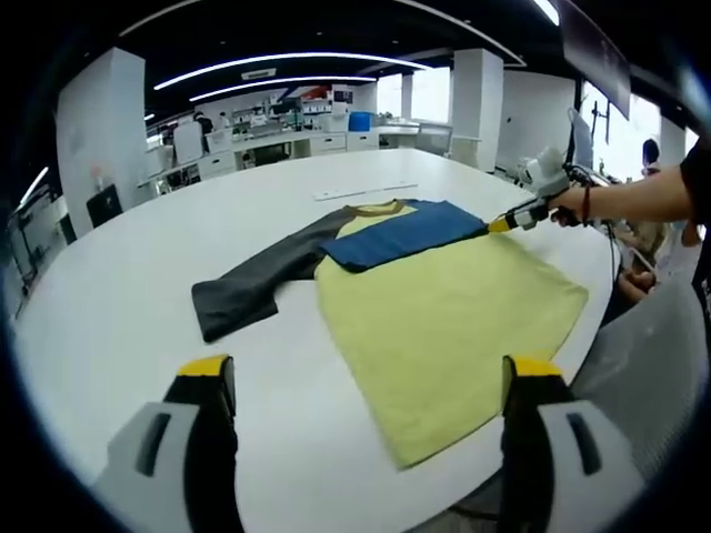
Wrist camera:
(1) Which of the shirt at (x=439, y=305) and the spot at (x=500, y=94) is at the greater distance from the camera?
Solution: the spot at (x=500, y=94)
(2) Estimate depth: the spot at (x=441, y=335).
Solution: approximately 230 millimetres
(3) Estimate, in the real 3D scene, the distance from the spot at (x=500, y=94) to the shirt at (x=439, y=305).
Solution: approximately 5068 millimetres
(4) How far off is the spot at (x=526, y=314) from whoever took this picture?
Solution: approximately 243 millimetres
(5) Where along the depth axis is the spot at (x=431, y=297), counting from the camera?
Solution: approximately 279 millimetres
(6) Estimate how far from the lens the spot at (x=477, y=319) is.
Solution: approximately 245 millimetres
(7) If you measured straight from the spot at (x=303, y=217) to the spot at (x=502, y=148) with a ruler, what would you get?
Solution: approximately 5462 millimetres
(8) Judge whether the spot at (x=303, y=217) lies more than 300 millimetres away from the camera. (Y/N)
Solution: Y
